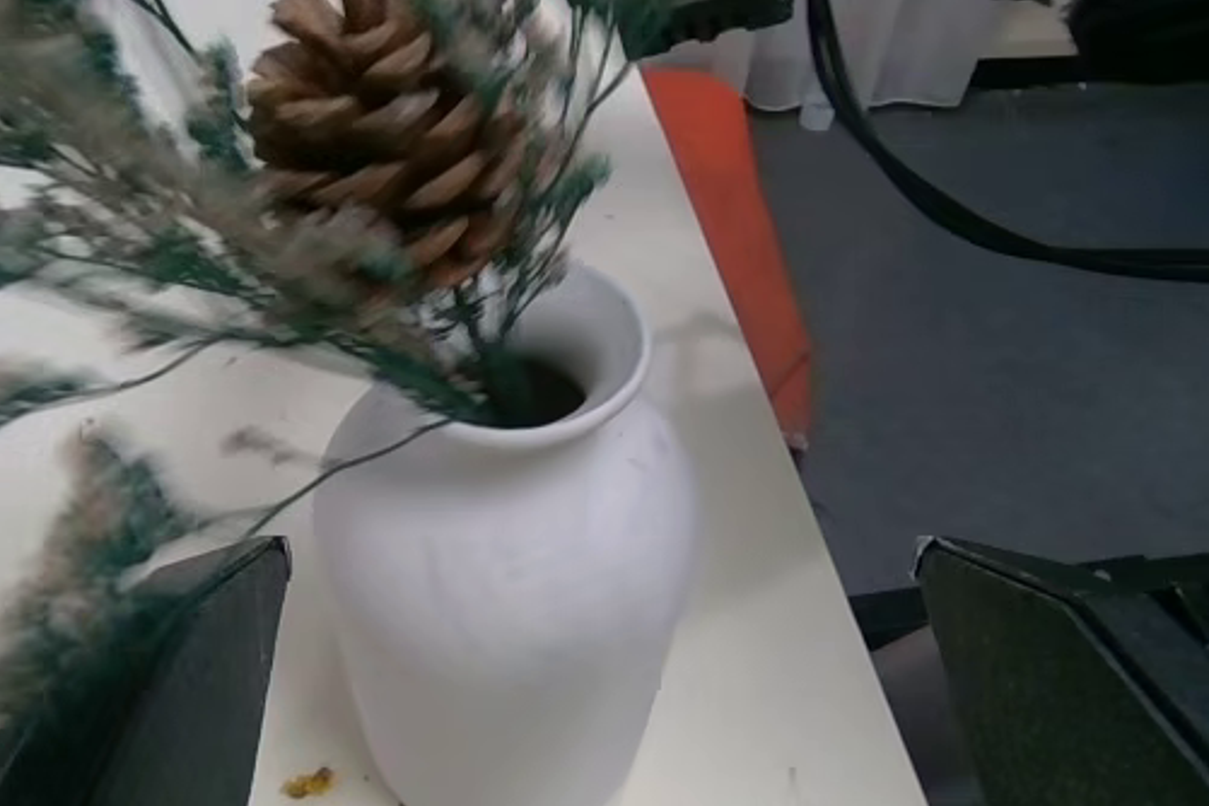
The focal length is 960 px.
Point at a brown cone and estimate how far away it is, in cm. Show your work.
Pixel: (365, 121)
Opposite edges: (287, 41), (489, 262)
Apparent size = √((489 - 287)² + (262 - 41)²) = 299 px
True size ≈ 3.6 cm
Depth = focal length · true size / apparent size = 960 · 3.6 / 299 = 11.6 cm
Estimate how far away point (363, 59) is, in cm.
11.0
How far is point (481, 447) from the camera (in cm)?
15.2
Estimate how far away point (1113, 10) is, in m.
0.28
